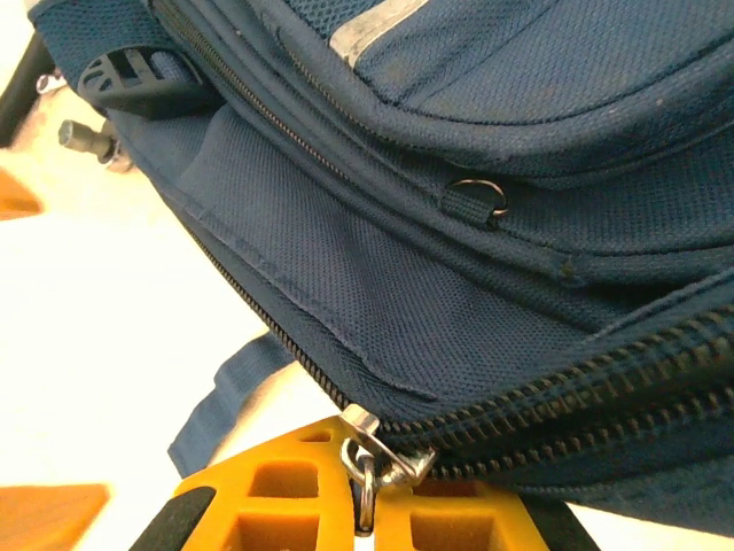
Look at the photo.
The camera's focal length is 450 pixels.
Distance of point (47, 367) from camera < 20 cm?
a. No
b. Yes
a.

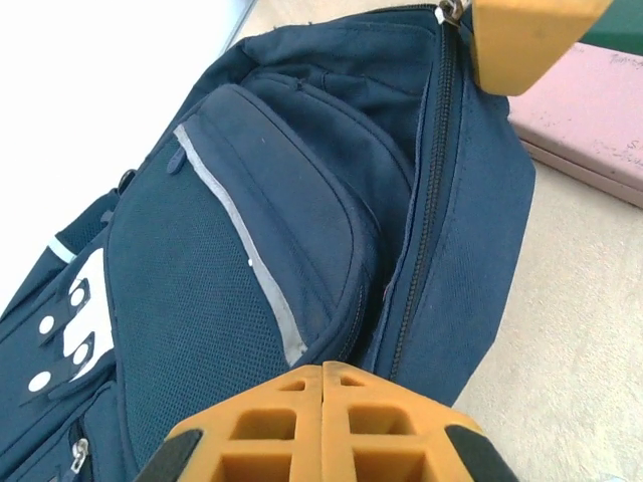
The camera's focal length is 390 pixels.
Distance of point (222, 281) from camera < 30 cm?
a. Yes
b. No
a.

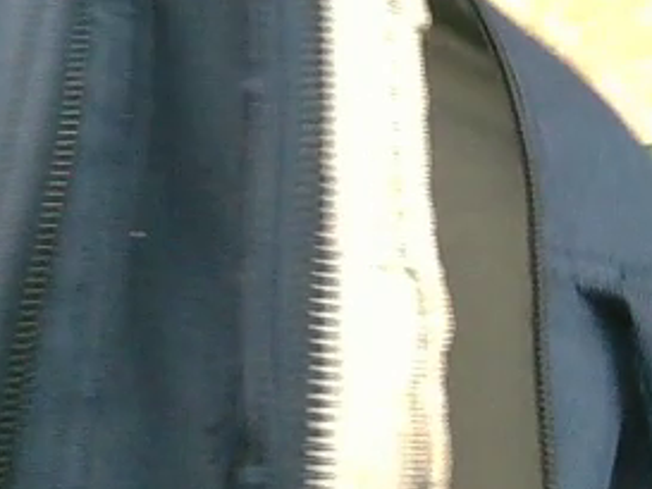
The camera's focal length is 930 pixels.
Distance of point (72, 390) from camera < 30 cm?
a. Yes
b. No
a.

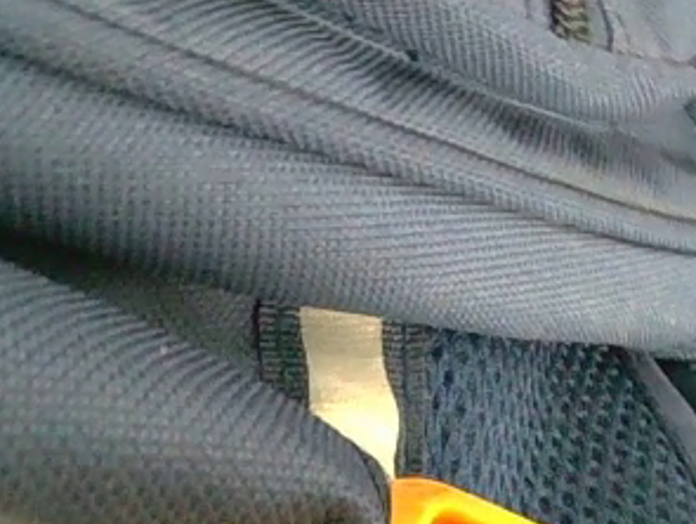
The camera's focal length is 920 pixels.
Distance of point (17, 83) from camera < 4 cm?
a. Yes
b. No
b.

